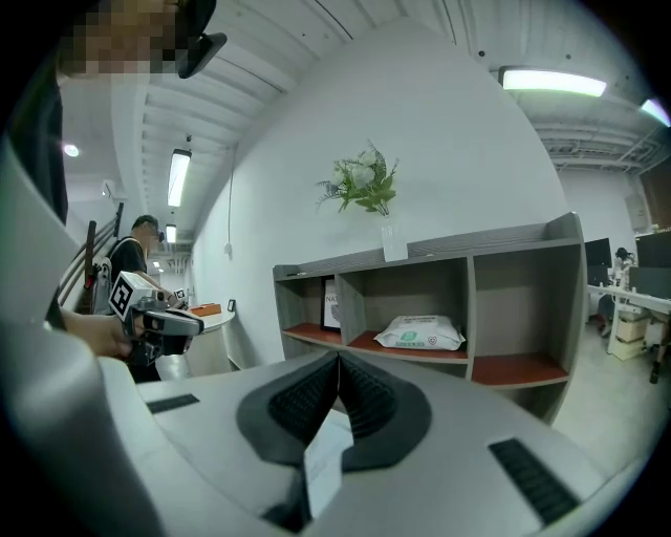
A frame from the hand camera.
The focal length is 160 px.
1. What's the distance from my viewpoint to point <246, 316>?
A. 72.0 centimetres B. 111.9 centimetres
B
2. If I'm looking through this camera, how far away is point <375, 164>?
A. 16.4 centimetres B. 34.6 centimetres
B
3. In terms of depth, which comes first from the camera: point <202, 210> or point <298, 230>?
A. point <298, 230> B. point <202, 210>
A
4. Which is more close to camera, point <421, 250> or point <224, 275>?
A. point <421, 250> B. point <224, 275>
A
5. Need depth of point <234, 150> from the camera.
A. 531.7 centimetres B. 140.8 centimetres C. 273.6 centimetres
B
